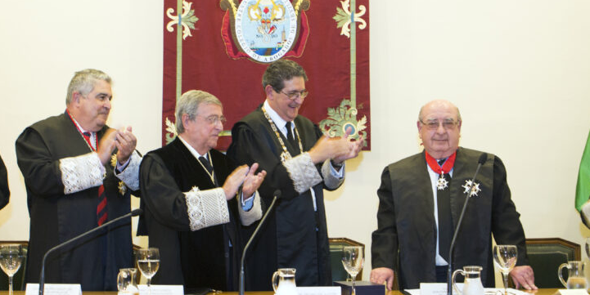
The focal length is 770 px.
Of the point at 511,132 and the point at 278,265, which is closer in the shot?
the point at 278,265

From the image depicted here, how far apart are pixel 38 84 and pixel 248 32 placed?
5.10ft

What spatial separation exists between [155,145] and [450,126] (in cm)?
247

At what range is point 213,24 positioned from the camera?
212 inches

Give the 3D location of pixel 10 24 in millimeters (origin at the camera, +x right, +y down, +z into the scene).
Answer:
(-2056, -886, 5481)

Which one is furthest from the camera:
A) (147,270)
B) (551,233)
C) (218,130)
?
(551,233)

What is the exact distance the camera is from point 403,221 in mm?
3629

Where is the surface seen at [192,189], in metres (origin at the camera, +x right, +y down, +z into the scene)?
(-0.45, 0.19, 3.39)

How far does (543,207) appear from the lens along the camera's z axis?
5.33m

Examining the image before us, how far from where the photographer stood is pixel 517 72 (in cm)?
542

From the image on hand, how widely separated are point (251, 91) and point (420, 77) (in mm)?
1185

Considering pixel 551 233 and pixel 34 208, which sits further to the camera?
pixel 551 233

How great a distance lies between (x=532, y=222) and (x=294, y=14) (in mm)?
2172

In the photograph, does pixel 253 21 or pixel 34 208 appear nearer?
pixel 34 208

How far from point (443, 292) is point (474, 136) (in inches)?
104

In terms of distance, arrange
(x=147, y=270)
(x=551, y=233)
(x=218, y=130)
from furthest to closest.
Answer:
(x=551, y=233)
(x=218, y=130)
(x=147, y=270)

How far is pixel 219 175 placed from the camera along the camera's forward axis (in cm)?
358

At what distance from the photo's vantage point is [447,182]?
3.68 m

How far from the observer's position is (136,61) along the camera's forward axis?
5456 millimetres

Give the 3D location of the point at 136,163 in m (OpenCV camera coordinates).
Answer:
(-0.75, 0.08, 3.62)

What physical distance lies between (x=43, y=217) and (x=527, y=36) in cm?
354

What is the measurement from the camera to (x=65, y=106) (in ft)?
18.0

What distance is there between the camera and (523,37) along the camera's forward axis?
17.8ft
